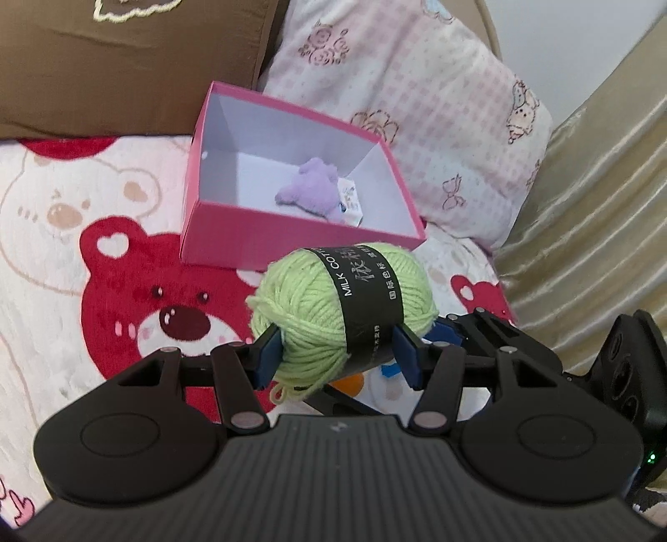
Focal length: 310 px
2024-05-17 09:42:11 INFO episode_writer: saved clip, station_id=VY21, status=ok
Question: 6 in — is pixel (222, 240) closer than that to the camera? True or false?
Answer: false

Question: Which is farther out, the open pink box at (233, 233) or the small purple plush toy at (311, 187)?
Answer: the small purple plush toy

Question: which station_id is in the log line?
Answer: VY21

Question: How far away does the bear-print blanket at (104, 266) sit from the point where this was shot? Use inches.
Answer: approximately 10.1 in

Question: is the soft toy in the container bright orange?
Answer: No, the soft toy is light purple.

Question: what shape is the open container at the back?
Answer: rectangular box

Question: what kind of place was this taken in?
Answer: on a bed, with pillows behind

